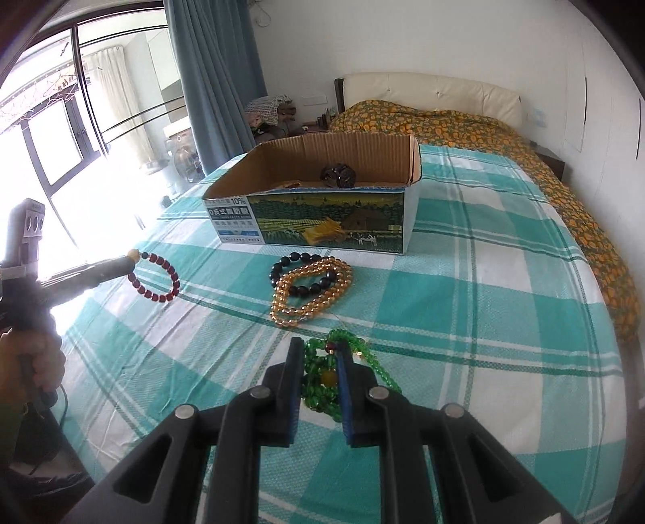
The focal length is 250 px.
What is the distance between the camera and the spot at pixel (259,93)?
Answer: 2.052 m or so.
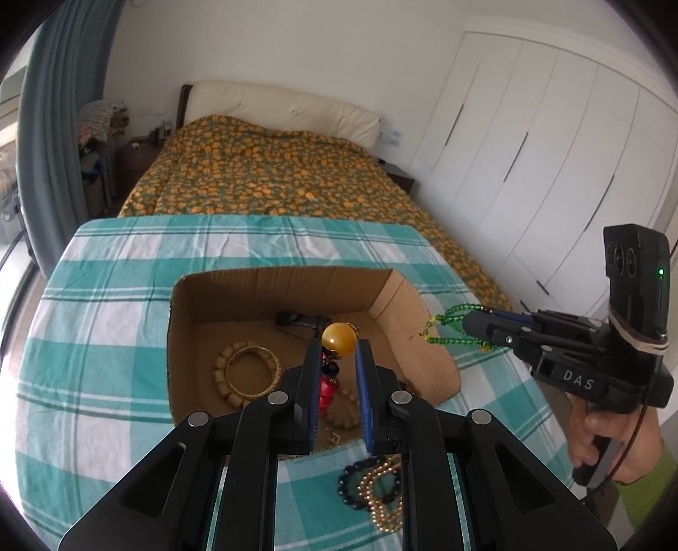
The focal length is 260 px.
What is the distance between the camera and the spot at pixel (117,310)?
Answer: 0.275 m or so.
